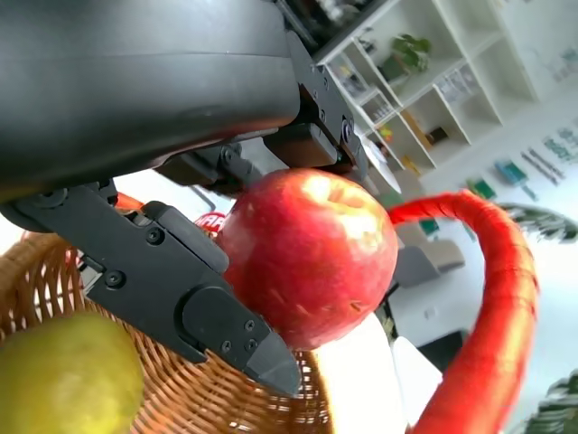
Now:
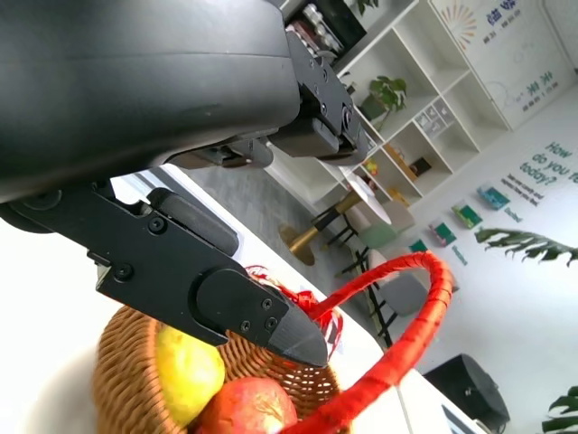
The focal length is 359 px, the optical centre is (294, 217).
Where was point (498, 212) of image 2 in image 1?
[514, 189]
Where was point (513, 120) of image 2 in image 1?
[541, 91]
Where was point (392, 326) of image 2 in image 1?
[393, 296]
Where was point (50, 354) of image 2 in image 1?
out of view
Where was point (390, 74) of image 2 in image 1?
[414, 33]
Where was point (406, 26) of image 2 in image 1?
out of view
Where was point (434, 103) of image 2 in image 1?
[460, 68]
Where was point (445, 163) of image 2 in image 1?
[464, 133]
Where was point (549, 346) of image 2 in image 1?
[551, 328]
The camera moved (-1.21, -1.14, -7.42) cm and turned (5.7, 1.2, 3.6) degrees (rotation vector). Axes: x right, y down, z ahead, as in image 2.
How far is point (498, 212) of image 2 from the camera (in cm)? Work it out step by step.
Match in image 1: (514, 189)
Lens distortion: small
Without the rotation = (514, 189) rotated by (-5.7, -1.2, -3.6) degrees = (502, 212)
Parallax in x = 502 - 498 = 4 px, too small to triangulate
Estimated depth ~ 296.2 cm
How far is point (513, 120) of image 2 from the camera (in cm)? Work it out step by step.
Match in image 1: (541, 91)
Lens distortion: small
Without the rotation = (541, 91) rotated by (-5.7, -1.2, -3.6) degrees = (516, 117)
Parallax in x = 516 - 513 = 3 px, too small to triangulate
Estimated depth ~ 331.9 cm
